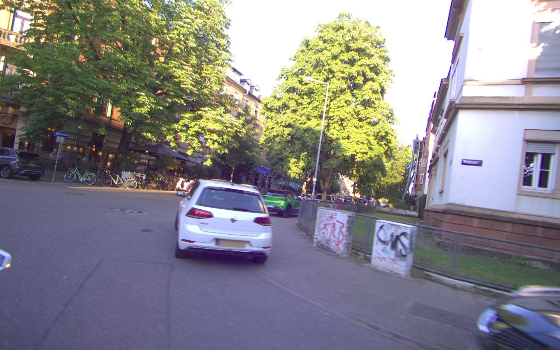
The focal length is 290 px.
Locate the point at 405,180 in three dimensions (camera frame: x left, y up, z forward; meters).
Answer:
(-25.89, 0.54, 60.13)

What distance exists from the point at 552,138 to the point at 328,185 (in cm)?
1439

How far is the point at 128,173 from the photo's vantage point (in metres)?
20.3

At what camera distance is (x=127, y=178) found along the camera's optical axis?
65.9ft

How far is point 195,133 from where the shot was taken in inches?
744

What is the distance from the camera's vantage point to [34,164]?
15.7 metres

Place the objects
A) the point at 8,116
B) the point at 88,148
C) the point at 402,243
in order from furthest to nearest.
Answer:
the point at 88,148 > the point at 8,116 > the point at 402,243

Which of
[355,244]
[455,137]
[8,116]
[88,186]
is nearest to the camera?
[355,244]

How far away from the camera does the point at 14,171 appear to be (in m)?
15.0

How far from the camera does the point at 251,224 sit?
5.07 metres

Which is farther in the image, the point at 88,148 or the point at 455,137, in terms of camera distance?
the point at 88,148

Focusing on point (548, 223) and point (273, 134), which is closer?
point (548, 223)

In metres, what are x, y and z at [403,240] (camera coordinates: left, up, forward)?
(-2.62, -1.18, 6.18)

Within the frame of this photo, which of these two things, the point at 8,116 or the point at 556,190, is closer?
the point at 556,190

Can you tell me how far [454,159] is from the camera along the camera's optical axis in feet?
32.3

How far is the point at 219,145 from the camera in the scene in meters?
21.2

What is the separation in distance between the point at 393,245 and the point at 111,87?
15.5 m

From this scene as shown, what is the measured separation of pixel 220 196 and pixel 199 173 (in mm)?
23331

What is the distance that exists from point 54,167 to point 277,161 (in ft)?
89.0

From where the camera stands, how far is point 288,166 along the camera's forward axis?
39.6m

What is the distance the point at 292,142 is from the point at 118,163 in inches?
537

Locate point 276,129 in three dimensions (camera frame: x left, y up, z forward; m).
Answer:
(0.38, 3.69, 20.72)

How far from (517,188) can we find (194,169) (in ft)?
88.4
